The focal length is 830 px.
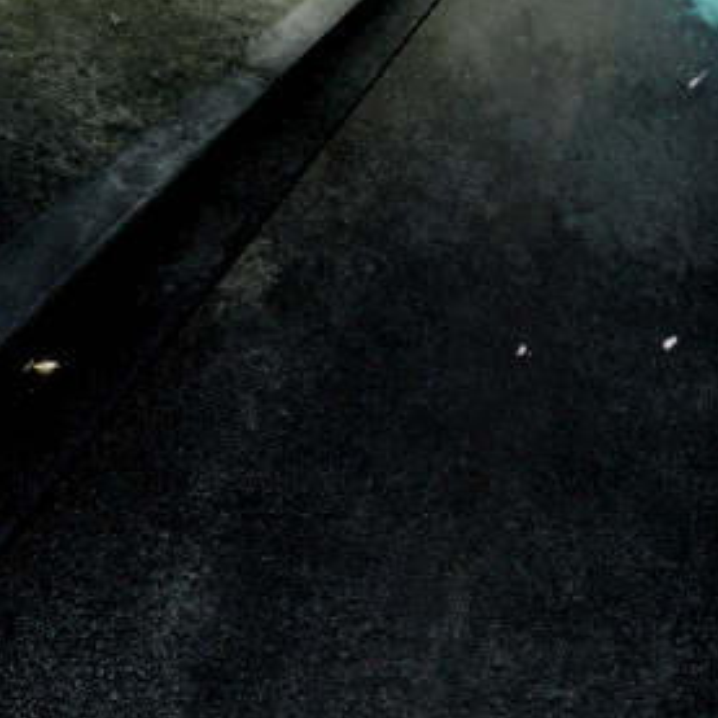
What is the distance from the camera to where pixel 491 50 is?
6727mm

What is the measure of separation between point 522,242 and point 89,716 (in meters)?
3.15

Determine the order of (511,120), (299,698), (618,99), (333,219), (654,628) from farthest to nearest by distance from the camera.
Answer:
(618,99) → (511,120) → (333,219) → (654,628) → (299,698)

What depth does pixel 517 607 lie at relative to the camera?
133 inches

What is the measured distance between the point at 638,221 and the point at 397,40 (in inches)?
97.1

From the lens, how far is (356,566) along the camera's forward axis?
3406mm

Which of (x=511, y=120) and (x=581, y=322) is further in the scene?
(x=511, y=120)

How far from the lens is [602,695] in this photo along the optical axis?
3217 millimetres

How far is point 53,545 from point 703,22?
847 cm

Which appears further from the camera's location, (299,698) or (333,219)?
(333,219)

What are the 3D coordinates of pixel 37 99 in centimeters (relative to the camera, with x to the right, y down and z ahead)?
(-191, -161, 531)

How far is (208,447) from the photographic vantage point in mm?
3645

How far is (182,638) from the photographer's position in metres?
3.15

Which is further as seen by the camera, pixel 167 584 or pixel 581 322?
pixel 581 322

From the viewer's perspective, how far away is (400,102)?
5.80m

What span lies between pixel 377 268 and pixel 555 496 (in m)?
1.55

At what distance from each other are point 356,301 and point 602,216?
200 centimetres

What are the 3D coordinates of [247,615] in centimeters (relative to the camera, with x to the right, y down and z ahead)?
(-33, 83, 323)

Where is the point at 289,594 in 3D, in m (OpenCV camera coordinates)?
(-0.20, 0.79, 3.30)

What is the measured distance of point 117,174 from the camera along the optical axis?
4207 millimetres

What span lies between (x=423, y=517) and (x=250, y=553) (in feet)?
2.23

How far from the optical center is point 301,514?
3.51m

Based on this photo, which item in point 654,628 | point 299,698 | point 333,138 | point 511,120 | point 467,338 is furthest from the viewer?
point 511,120
